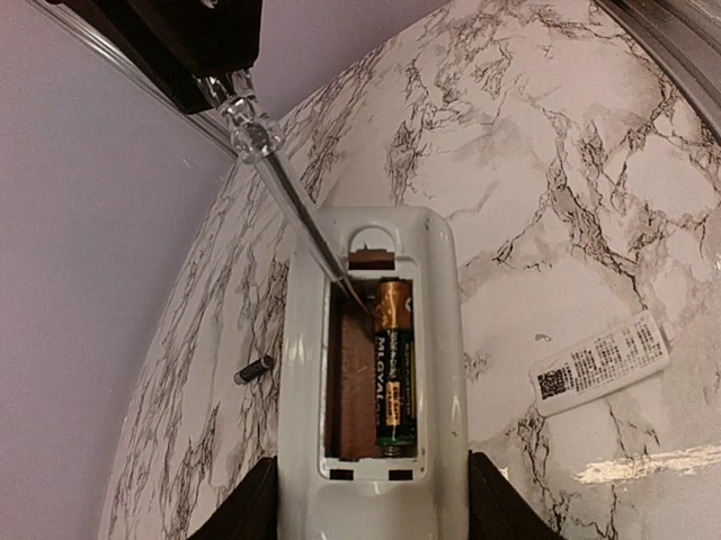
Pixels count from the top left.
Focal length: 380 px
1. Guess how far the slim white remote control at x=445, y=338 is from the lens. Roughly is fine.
Depth: 95mm.
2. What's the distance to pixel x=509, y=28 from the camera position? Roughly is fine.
Approximately 300mm.
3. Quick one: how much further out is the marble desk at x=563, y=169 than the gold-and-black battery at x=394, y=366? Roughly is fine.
Close to 93mm.
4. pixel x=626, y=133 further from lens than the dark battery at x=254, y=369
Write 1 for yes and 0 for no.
0
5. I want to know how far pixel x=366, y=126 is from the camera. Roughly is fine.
About 384mm from the camera.
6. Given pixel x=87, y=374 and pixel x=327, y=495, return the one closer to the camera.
Pretty sure it's pixel x=327, y=495.
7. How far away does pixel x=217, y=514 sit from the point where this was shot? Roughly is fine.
Its depth is about 63mm.
